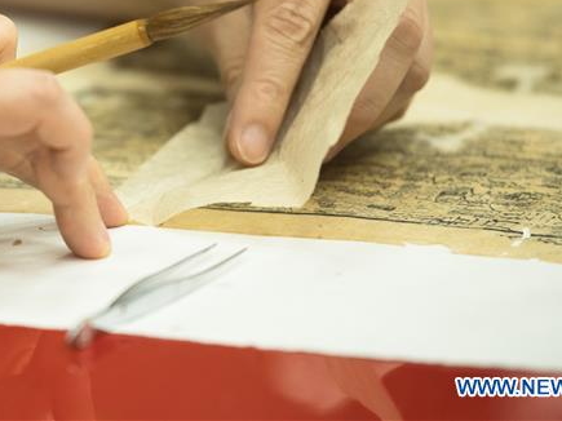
- How wide does the calligraphy brush near x=123, y=39 measure? Roughly is fine.
- 1 centimetre
- How much distance separates the camera from the restoration paper near x=302, y=120? Roughly is fine.
- 83 centimetres
